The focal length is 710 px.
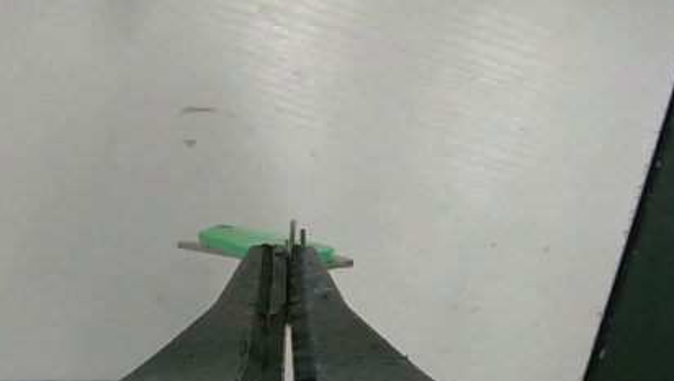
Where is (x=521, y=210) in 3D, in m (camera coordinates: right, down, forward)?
(0.094, 0.010, 0.371)

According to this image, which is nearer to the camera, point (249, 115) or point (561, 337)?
point (249, 115)

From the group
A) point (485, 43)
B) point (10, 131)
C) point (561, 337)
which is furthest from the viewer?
point (561, 337)

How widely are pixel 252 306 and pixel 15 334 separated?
28.1 cm

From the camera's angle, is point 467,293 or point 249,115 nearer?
point 249,115

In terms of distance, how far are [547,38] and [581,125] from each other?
0.048 meters

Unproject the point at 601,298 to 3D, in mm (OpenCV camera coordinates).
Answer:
(139, 57, 383)

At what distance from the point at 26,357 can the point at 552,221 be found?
10.75 inches

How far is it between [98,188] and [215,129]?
63 millimetres

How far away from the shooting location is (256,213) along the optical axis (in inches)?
13.76

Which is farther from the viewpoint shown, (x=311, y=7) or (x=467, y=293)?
(x=467, y=293)

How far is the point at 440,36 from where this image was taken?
0.352m

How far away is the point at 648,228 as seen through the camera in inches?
15.07

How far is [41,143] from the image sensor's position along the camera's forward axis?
329 millimetres

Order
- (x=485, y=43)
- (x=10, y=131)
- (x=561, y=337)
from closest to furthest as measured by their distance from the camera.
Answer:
(x=10, y=131), (x=485, y=43), (x=561, y=337)

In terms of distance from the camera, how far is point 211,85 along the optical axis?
33.8 cm

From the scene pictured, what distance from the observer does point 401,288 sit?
0.366 meters

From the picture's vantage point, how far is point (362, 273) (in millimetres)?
362

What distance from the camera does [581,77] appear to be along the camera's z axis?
0.366 metres

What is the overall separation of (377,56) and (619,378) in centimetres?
21.7

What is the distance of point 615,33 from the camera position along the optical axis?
0.366 metres

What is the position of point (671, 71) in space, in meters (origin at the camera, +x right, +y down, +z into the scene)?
(0.172, -0.062, 0.372)

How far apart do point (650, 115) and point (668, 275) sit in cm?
8.6
